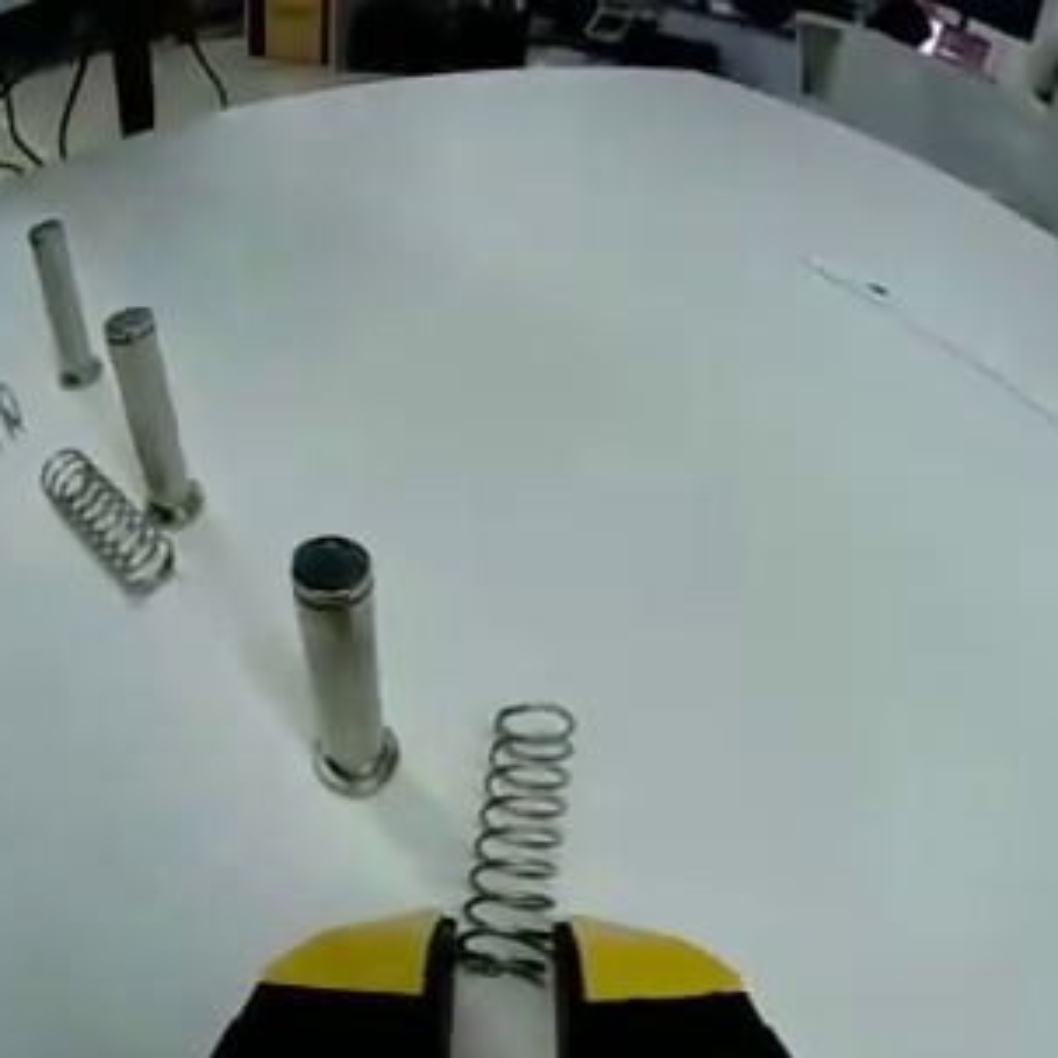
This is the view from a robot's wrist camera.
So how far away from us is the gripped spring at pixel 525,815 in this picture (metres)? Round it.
0.14

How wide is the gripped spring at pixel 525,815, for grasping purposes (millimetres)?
16

